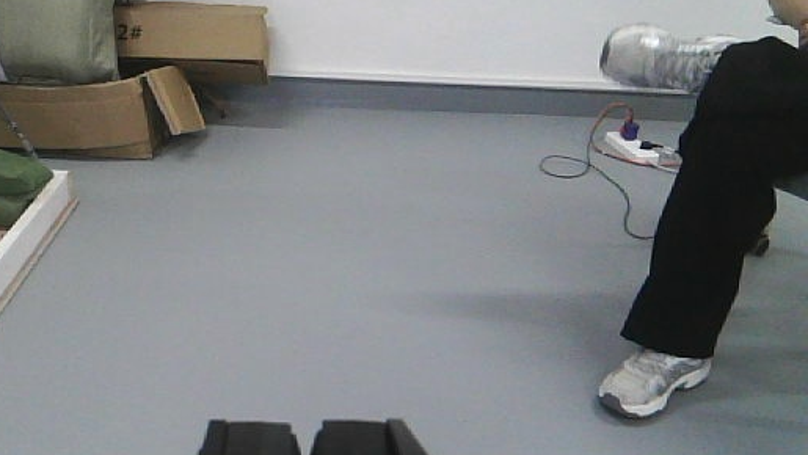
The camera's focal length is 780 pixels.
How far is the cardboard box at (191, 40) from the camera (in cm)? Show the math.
Actual size ~ 25.3 cm
Endpoints: (189, 79), (193, 3)
Apparent size = sqrt((193 - 189)**2 + (79 - 3)**2) = 76 px
Distance = focal length * actual size / apparent size = 780 * 25.3 / 76 = 259.7 cm
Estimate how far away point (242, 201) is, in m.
2.262
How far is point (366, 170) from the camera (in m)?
2.465
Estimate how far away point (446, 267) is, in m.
1.966
